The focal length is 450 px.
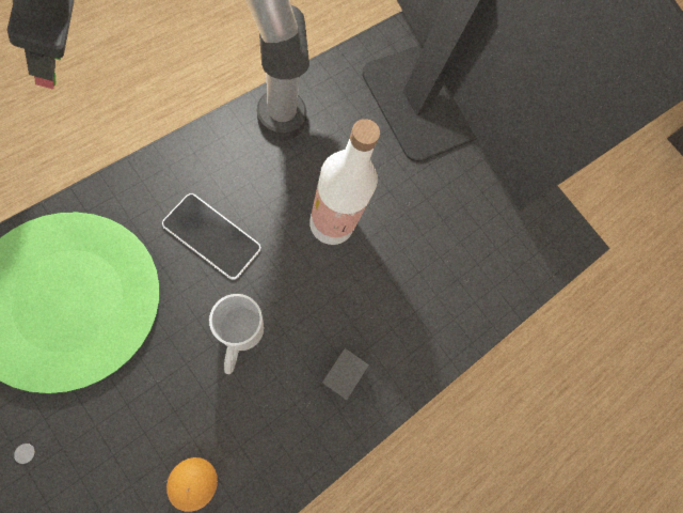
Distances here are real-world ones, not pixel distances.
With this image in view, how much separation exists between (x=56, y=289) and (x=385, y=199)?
0.542 metres

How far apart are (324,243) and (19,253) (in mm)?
463

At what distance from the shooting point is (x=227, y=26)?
5.335ft

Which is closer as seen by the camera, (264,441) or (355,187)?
(355,187)

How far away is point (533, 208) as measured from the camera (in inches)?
32.97

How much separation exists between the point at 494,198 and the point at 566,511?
1.091m

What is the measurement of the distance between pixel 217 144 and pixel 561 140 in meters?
0.539

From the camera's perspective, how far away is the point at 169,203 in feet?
2.436

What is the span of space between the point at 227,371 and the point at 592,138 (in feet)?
1.798

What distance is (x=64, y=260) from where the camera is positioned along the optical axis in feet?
2.271

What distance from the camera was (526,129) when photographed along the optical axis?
63.7cm

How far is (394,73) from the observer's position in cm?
85.9

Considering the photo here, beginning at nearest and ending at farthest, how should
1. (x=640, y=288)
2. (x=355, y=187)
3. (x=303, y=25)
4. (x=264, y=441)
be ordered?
(x=355, y=187) → (x=303, y=25) → (x=264, y=441) → (x=640, y=288)

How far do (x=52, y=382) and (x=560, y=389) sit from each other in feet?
4.598

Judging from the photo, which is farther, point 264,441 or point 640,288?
point 640,288

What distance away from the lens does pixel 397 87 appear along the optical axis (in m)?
0.852

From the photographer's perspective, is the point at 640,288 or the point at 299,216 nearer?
the point at 299,216

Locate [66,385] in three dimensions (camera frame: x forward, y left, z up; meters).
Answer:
(0.636, 0.386, -0.181)

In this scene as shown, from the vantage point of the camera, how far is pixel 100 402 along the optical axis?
2.142 feet

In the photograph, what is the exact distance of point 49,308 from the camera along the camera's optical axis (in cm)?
67.2

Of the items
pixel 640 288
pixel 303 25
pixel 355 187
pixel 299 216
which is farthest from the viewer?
pixel 640 288

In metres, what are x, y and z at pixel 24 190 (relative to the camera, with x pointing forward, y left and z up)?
(1.374, 0.964, 0.199)

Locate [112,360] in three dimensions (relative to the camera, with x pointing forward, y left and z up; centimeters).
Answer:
(65.5, 33.1, -15.1)
